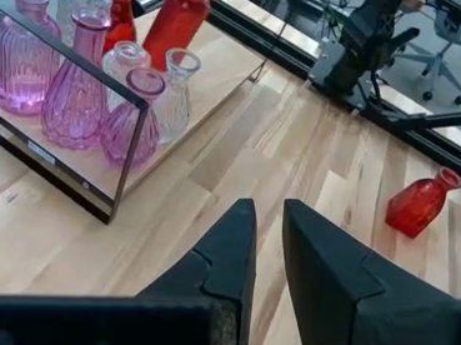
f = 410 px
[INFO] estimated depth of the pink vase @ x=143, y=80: 37.5 centimeters
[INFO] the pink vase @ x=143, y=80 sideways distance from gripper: left 9.7 centimeters
